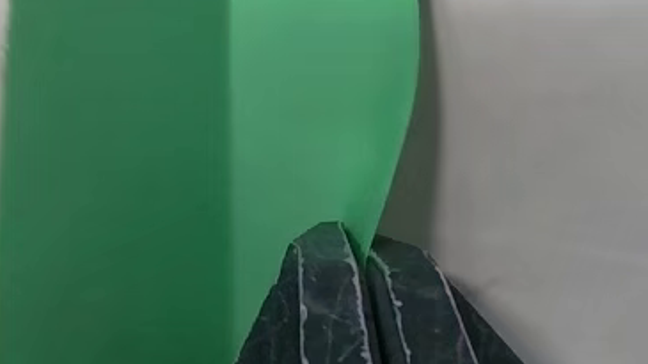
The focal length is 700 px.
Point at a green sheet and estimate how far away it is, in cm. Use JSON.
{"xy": [210, 75], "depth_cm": 11.3}
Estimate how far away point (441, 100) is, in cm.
10.4
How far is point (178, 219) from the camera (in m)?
0.104
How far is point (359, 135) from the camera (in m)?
0.104
